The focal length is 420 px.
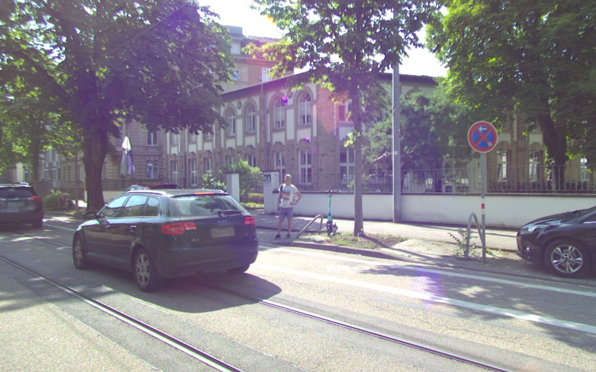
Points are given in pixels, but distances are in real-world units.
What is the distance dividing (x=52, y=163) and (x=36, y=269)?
6531 centimetres

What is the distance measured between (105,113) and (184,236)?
22.0m

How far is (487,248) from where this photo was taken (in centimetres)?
861

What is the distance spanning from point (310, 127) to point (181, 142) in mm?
15632

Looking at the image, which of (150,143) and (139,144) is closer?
(139,144)

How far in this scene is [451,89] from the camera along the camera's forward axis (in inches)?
794

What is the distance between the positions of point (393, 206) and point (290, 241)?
4.73 meters

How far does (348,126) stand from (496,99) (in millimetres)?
8898

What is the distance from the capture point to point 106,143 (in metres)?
24.5

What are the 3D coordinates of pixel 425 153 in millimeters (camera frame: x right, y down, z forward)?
(5792, -1447, 18715)

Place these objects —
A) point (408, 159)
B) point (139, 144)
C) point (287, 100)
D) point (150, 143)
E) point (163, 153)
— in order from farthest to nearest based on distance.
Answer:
point (150, 143) → point (139, 144) → point (163, 153) → point (287, 100) → point (408, 159)

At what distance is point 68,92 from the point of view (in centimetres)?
2391

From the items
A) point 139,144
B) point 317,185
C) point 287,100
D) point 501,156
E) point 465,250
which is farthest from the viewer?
point 139,144

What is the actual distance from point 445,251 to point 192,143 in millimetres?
30309

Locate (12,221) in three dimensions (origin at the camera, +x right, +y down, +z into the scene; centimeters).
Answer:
(-949, 115, 1484)

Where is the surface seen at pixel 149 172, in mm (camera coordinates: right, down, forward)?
(-16575, -1455, 48439)

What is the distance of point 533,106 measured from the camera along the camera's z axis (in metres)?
17.5

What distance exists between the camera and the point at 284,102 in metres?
27.5

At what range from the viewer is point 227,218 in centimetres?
600

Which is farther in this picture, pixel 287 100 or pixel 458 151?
pixel 287 100

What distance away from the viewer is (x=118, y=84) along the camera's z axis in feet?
67.3

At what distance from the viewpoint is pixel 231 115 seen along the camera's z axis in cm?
3224

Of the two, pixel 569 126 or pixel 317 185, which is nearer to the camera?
pixel 569 126
